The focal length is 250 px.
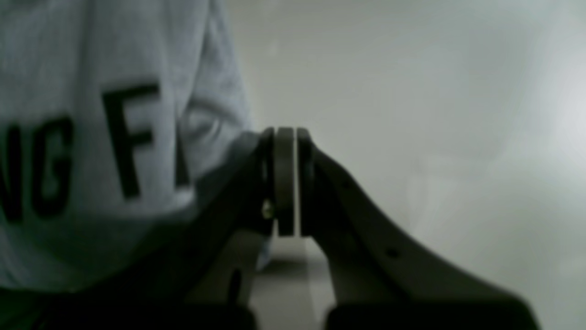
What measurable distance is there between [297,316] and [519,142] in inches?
5.56

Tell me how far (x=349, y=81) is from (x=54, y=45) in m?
0.14

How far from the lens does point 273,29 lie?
12.1cm

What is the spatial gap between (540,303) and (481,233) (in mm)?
47

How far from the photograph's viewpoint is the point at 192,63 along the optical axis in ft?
0.40

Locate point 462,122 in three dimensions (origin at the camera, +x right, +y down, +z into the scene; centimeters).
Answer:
(7.8, -2.0, 11.5)

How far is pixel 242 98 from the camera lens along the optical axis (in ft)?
0.41

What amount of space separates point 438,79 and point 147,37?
0.14 meters

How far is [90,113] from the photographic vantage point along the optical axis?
114 millimetres

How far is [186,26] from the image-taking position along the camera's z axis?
122mm

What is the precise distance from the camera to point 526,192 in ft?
0.38

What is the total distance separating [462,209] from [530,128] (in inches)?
1.83

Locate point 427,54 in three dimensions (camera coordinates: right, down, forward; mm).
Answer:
(61, -51, 114)

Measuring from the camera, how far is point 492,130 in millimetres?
114

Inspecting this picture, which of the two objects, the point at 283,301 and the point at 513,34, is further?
the point at 283,301

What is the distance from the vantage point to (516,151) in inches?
4.48

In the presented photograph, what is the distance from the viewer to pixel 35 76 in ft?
0.39

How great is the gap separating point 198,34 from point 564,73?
0.17 metres

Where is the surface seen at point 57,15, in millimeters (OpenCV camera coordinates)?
(-115, -73, 119)
